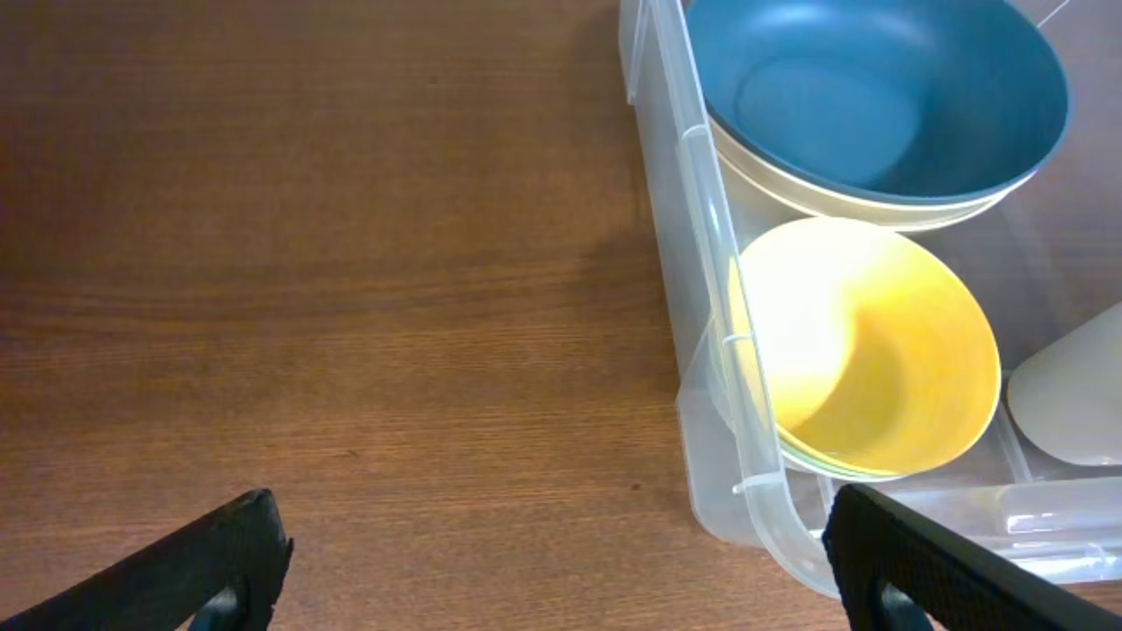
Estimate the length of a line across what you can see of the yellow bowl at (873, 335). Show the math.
True size ≈ 11.8 cm
Edge pixels: (812, 219), (924, 468)
Size in the image = √((924 - 812)² + (468 - 219)²) = 273 px
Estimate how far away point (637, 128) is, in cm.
37.8
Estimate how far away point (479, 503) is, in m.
0.278
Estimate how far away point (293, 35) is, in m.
0.402
